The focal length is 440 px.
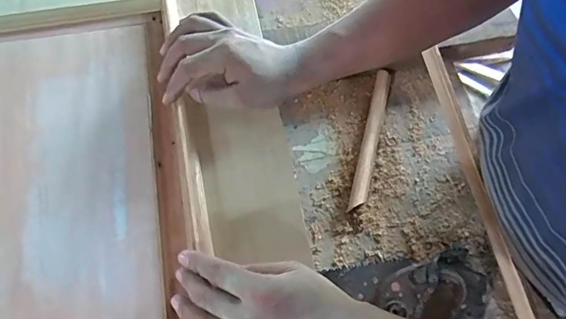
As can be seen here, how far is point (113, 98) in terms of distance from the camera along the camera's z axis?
51.7 centimetres

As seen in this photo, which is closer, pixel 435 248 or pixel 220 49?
pixel 220 49

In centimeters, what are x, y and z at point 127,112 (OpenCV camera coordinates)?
(-18.2, -5.5, 51.3)

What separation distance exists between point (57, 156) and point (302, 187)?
292 mm

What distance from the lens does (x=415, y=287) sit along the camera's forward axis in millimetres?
505

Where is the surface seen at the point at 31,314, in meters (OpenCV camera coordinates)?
(-0.234, 0.145, 0.409)

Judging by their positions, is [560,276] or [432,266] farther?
[432,266]

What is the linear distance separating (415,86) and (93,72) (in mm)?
445

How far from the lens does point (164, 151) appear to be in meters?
0.494

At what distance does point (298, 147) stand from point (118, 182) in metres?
0.241

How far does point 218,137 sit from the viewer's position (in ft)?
1.560

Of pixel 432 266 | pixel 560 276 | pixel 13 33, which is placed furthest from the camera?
pixel 13 33

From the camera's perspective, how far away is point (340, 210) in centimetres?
56.7

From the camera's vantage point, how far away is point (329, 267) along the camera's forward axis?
53.7 cm

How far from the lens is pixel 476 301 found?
19.59 inches

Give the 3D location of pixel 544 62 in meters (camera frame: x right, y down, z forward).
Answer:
(0.178, -0.066, 0.299)

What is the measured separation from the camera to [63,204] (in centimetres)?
45.1

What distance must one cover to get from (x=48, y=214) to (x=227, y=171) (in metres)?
0.186

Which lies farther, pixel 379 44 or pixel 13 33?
pixel 13 33

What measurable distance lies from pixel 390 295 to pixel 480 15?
1.064 ft

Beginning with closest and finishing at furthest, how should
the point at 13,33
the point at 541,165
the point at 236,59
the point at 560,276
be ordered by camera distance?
the point at 541,165, the point at 560,276, the point at 236,59, the point at 13,33

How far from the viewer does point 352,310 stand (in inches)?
14.24

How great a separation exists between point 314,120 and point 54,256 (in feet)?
1.194
